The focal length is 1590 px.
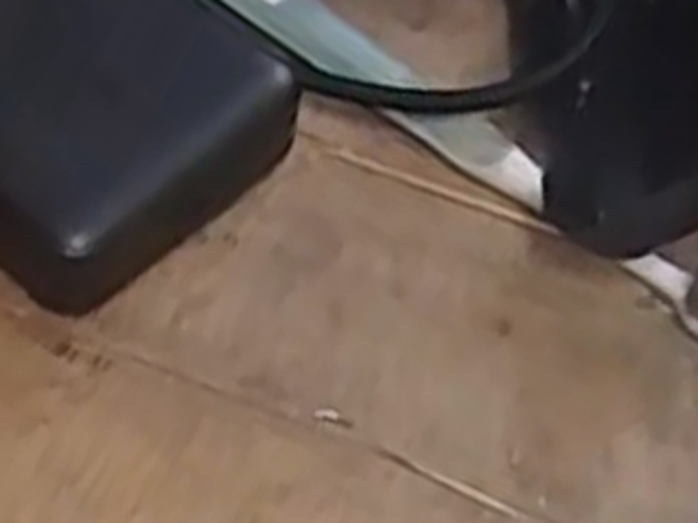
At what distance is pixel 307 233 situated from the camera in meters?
0.347

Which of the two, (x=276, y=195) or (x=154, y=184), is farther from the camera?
(x=276, y=195)

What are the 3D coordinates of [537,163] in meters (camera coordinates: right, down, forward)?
(0.041, -0.022, 0.356)

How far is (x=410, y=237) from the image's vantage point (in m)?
0.351

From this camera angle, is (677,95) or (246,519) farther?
(677,95)

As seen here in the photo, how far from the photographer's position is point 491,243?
35.2 centimetres

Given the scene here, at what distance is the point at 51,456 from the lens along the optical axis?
1.000ft

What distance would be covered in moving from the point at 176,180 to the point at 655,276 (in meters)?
0.105

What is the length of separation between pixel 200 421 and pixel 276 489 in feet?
0.068

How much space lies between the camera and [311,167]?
14.25 inches

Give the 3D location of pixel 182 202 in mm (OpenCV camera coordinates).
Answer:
(-34, -12, 323)

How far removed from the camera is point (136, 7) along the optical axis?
0.347m

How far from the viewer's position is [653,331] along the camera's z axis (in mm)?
344

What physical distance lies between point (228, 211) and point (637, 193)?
86 mm

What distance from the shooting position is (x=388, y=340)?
0.331 metres

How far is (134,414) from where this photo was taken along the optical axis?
0.312 metres

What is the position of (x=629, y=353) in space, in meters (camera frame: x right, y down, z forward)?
(0.058, 0.019, 0.340)

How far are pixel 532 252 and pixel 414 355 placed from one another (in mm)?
41

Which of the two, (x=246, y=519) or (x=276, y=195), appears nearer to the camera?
(x=246, y=519)

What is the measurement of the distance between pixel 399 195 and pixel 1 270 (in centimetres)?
9.1

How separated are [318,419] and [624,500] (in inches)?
2.42
